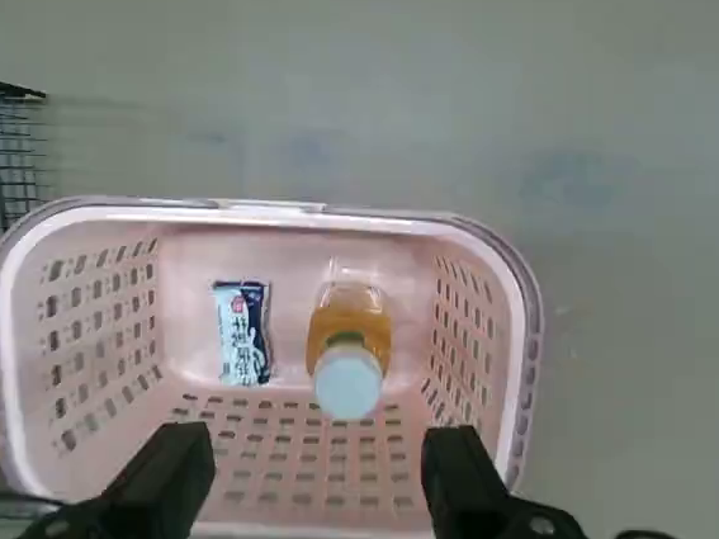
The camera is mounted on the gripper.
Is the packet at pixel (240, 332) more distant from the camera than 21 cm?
Yes
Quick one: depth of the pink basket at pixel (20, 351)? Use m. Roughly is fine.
I'd say 0.27 m.
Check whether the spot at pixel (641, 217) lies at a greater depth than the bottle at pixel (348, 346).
Yes
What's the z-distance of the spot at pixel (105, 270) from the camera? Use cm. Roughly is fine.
It's about 34 cm away.
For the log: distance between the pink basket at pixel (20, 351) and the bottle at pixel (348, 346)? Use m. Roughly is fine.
They're about 0.18 m apart.
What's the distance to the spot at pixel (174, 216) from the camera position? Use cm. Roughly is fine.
I'd estimate 26 cm.
